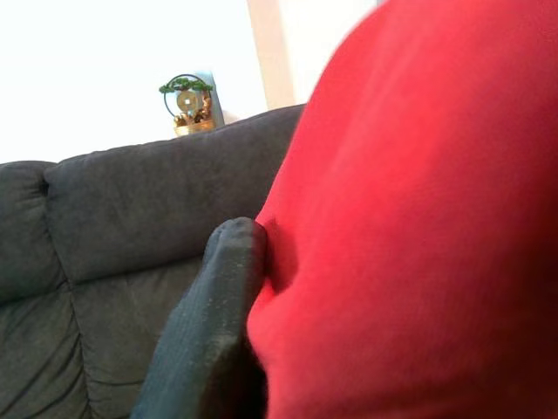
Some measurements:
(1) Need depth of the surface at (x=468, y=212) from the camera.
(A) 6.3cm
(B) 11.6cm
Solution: A
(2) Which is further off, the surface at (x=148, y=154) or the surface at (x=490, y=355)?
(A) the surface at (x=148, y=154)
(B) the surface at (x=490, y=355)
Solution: A
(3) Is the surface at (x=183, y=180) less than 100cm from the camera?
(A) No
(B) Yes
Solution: B
